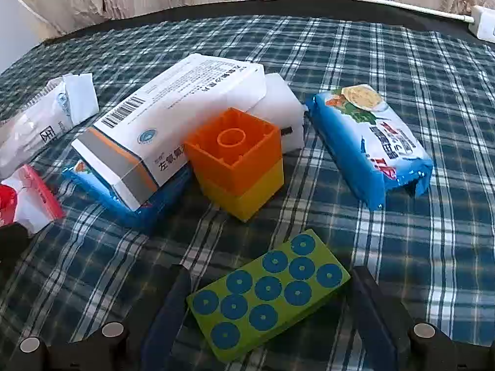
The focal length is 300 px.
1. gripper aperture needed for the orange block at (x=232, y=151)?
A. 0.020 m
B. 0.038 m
B
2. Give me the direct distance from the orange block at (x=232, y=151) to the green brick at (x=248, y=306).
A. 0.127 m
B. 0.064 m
B
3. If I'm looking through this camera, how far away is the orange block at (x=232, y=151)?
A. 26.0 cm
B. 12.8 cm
B
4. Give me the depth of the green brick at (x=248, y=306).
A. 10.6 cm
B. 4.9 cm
A
